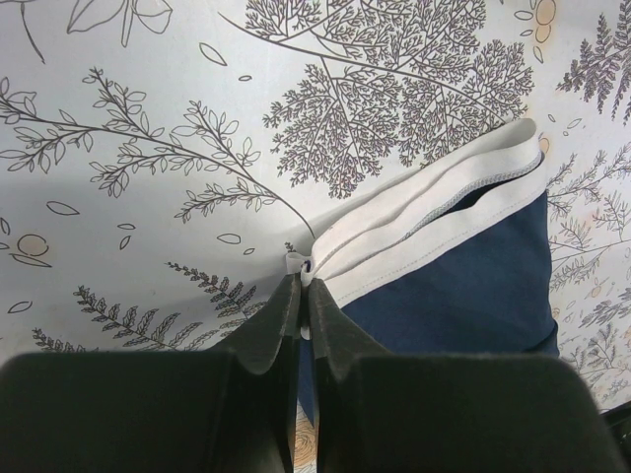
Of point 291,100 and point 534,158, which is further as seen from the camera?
point 534,158

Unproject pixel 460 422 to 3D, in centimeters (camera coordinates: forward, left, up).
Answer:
(3.0, -1.2, -1.4)

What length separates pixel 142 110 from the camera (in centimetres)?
10.9

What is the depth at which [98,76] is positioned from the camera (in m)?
0.102

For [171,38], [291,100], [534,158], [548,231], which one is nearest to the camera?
[171,38]

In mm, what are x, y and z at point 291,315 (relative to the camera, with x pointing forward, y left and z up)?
(109, 5, -21)

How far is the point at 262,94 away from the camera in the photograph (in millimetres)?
121

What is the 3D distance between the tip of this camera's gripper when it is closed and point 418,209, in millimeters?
61

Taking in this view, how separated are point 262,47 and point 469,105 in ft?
0.293

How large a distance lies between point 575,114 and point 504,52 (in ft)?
0.203

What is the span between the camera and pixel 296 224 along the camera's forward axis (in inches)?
5.75

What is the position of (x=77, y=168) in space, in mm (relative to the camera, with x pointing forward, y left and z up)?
(108, 65, 20)

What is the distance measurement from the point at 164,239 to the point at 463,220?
0.419 feet

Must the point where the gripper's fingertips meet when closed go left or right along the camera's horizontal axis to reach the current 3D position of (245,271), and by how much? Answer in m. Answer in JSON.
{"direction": "left", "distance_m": 0.022}

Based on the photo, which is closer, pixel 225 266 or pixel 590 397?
pixel 590 397

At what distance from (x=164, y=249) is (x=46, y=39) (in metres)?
0.065

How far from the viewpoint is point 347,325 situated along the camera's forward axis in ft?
0.312

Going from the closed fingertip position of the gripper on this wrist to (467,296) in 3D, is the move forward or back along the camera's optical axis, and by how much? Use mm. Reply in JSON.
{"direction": "forward", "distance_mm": 59}

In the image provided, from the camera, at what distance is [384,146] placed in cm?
14.7

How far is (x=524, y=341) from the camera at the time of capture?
246mm

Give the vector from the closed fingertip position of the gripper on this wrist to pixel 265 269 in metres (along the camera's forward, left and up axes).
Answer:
(0.000, 0.015, 0.007)

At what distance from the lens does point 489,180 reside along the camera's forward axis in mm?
174

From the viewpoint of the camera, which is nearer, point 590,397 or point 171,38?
point 590,397

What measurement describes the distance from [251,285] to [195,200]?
41mm

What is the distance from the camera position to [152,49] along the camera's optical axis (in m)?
0.104

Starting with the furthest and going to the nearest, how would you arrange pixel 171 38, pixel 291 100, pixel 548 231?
pixel 548 231
pixel 291 100
pixel 171 38

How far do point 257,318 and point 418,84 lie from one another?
10.4 centimetres
